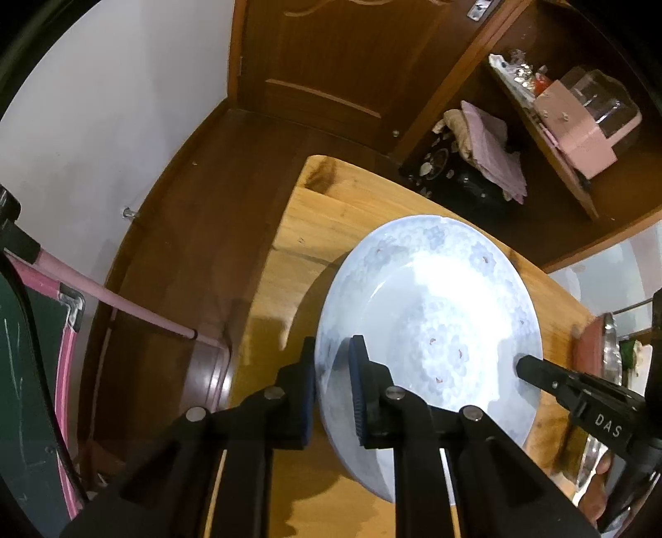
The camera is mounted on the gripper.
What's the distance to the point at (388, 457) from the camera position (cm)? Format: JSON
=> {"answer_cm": 10.7}
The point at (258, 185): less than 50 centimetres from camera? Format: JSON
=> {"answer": false}
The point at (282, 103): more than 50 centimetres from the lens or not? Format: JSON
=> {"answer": true}
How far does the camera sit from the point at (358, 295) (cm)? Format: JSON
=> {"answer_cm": 14.1}
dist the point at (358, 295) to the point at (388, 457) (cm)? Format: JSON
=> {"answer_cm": 9.1}
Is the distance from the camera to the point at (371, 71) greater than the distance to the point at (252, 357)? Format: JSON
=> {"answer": true}
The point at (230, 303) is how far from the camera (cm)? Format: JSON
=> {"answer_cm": 76.6}
